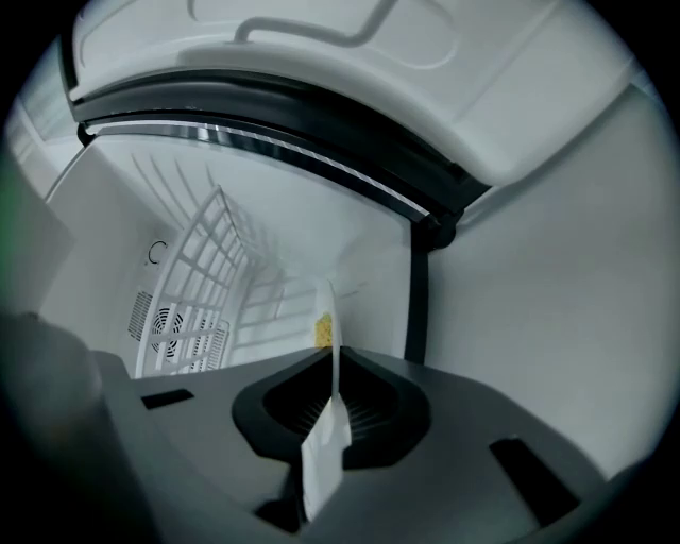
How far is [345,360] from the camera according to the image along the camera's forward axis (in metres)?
0.093

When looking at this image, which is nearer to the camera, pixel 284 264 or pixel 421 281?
pixel 421 281

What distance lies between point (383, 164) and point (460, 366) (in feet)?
0.499

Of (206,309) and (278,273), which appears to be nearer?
(206,309)

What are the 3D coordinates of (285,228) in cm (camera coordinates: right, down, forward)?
(-6.0, -4.6, 17.0)

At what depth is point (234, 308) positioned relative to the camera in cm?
24.2

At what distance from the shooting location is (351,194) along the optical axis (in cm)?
11.8

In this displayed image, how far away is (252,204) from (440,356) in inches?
8.66

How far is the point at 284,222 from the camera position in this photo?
0.160 m

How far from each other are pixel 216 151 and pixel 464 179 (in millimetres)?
180

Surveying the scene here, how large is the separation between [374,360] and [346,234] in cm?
11.8

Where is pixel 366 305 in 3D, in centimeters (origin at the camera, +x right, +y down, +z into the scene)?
(2.4, 3.2, 14.2)

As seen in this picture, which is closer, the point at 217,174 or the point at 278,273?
the point at 217,174

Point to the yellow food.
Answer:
(322, 329)

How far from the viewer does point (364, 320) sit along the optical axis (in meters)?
0.135

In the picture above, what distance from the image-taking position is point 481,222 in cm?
11.0

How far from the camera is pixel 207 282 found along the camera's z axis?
0.156 m

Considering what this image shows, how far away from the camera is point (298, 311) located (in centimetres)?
27.8
